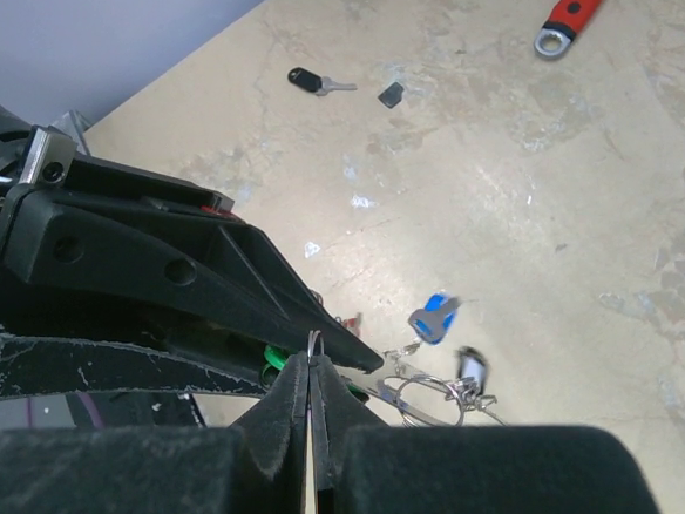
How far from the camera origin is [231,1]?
0.659m

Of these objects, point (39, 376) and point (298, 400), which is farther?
point (39, 376)

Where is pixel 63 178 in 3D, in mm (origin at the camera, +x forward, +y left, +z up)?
(139, 79, 22)

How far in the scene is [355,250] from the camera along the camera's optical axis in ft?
1.677

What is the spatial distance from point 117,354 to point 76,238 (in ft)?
0.133

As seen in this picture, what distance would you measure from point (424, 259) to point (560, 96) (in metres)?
0.211

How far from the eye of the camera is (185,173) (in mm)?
598

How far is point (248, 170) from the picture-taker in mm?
576

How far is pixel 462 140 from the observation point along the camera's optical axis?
1.709 feet

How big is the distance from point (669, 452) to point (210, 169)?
1.681 ft

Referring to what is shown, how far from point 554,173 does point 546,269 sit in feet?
0.311

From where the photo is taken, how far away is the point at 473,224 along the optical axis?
0.490 meters

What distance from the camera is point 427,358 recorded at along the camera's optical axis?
18.14 inches

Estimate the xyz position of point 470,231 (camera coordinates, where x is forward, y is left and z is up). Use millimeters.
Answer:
(488, -120, 24)

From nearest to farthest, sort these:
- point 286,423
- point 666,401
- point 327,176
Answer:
point 286,423 < point 666,401 < point 327,176

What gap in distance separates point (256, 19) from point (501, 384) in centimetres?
52.5

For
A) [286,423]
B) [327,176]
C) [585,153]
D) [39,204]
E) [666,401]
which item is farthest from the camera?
[327,176]

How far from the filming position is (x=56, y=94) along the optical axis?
0.631 meters

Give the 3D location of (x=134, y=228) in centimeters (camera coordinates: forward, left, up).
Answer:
(15.1, 6.3, 0.9)

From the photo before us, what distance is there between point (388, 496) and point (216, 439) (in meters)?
0.012

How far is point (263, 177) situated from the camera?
0.568 meters

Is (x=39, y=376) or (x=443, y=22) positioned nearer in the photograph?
(x=39, y=376)

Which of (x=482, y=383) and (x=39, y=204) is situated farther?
(x=482, y=383)
